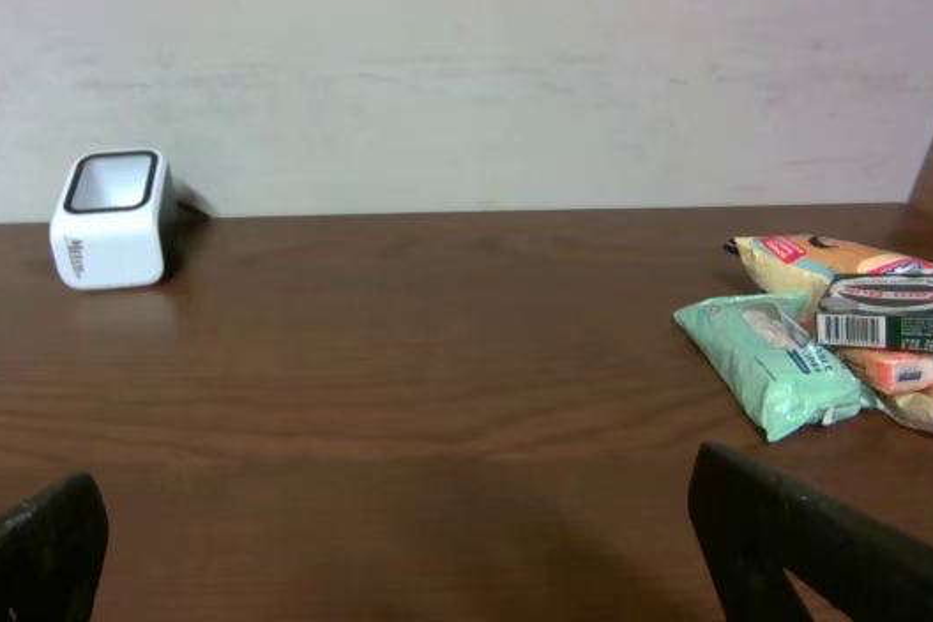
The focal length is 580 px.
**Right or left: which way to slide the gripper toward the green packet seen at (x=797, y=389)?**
right

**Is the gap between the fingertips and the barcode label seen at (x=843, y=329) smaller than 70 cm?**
yes

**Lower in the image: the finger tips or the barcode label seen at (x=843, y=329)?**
the finger tips

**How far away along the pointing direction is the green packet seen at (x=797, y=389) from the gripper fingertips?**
20.0 cm

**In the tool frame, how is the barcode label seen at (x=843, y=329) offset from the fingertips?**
right: 26.5 cm / down: 8.0 cm / forward: 22.2 cm

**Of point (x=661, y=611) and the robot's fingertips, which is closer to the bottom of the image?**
point (x=661, y=611)

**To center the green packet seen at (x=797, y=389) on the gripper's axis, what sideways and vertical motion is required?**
right: 23.3 cm / down: 10.7 cm

